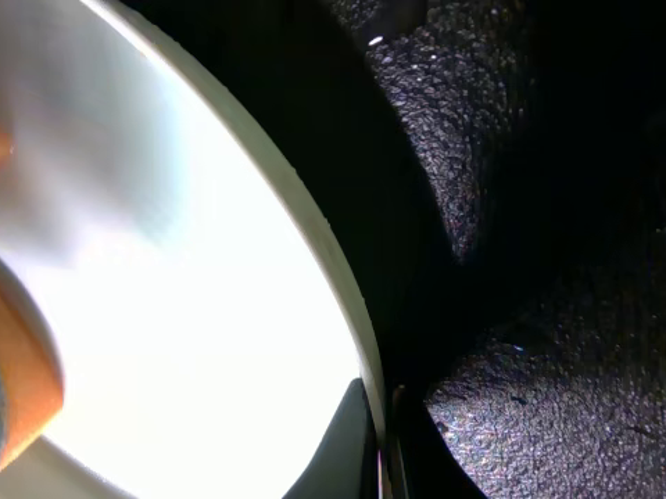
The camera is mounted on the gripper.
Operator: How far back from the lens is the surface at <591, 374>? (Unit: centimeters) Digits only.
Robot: 7.9
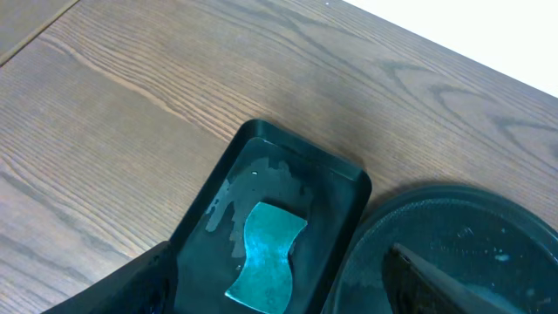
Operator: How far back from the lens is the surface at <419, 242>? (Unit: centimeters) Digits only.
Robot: 36.9
